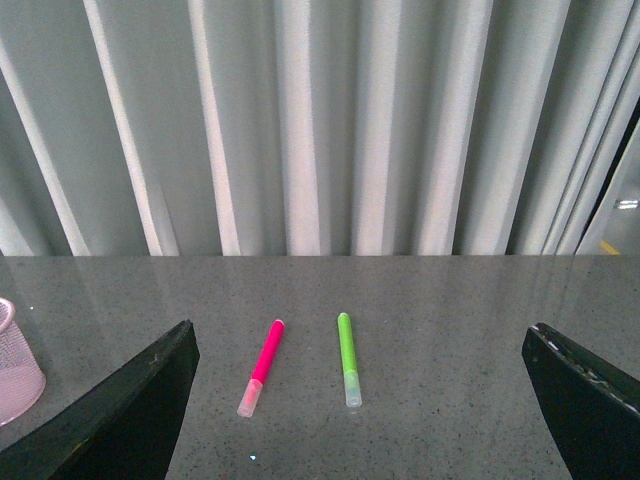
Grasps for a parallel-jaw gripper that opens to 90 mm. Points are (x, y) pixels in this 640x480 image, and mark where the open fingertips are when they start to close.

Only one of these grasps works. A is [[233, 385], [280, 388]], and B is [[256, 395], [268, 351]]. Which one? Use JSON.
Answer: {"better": "A", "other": "too_narrow"}

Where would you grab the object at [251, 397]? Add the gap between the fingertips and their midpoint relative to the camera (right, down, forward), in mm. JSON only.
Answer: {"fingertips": [[251, 362], [281, 366]], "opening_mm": 36, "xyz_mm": [-61, 136, 451]}

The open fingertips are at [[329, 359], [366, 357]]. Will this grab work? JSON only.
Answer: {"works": true}

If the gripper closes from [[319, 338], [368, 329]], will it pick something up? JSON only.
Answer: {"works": true}

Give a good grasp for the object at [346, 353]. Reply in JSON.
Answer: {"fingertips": [[330, 356], [364, 354]]}

